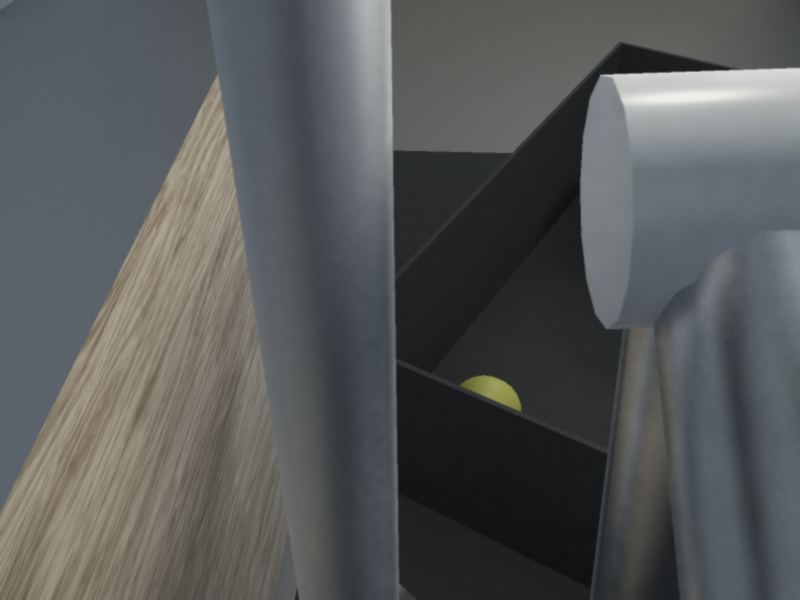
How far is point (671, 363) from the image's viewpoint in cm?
33.0

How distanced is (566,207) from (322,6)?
915mm

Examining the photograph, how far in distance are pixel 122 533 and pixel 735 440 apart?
27.00 inches

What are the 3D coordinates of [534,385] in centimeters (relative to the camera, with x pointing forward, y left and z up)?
(93.2, -13.5, -8.6)

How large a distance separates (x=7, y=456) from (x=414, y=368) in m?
1.30

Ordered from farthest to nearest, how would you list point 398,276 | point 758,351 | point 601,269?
point 398,276 > point 601,269 > point 758,351

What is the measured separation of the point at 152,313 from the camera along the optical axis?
0.91 metres

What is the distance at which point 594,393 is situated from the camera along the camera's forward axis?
921mm

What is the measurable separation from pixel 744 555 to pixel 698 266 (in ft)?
0.32

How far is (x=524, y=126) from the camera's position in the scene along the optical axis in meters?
2.58

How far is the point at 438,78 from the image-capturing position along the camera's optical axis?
2803mm

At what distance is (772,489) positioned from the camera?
28.9 centimetres

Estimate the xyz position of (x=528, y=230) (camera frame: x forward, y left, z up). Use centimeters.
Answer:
(105.8, -14.7, 7.9)

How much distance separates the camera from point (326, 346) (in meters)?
0.36

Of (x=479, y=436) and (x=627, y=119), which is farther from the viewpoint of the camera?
(x=479, y=436)

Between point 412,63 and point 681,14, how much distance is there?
3.090 feet

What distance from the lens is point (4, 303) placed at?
6.844ft

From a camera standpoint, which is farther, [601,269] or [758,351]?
[601,269]

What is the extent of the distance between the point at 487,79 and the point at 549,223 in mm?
1771

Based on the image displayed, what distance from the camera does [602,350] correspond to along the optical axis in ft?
3.17

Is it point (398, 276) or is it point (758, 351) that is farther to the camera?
point (398, 276)

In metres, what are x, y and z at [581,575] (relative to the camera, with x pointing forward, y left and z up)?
(0.759, -0.149, -0.226)

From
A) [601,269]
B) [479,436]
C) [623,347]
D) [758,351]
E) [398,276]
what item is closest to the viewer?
[758,351]
